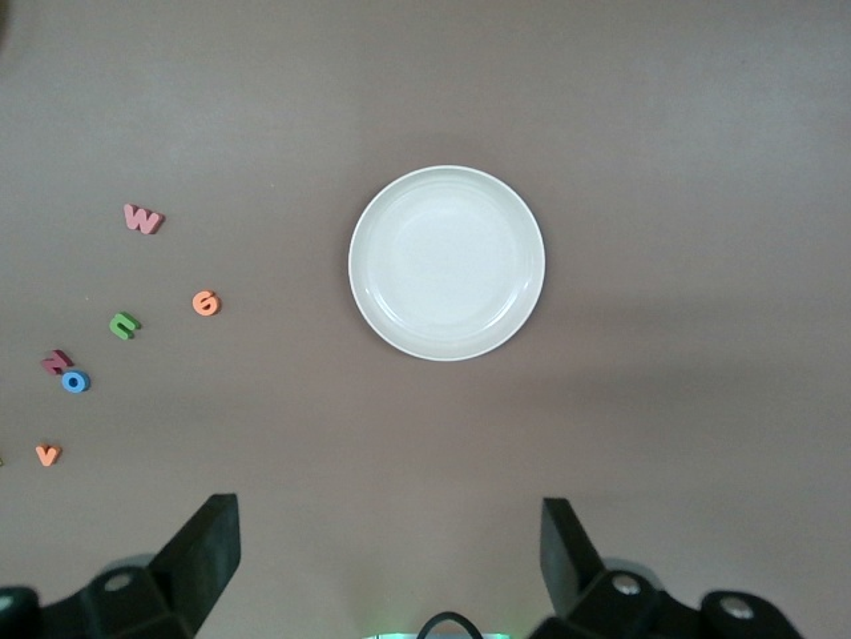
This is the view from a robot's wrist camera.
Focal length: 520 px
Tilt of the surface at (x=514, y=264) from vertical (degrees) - 68 degrees
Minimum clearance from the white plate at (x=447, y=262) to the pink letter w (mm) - 195 millimeters
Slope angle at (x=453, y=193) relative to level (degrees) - 20 degrees
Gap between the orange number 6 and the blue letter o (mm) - 151 millimeters
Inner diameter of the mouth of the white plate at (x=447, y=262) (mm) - 186 millimeters
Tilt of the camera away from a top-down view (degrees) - 13 degrees
